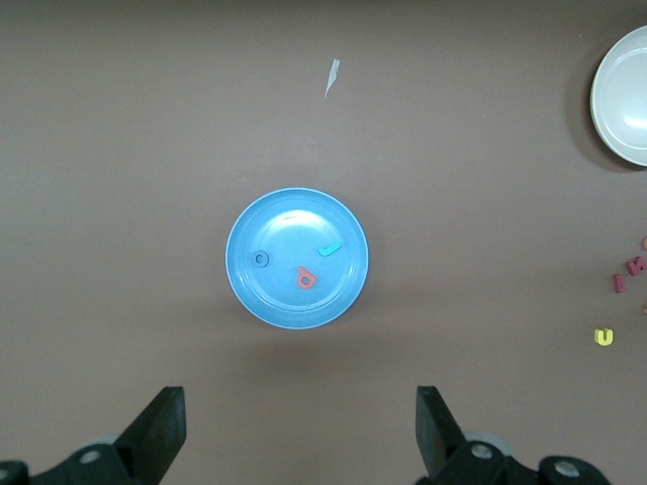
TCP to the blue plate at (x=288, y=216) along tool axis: 40 cm
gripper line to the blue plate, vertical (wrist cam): up by 7 cm
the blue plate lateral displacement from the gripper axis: left by 4 cm
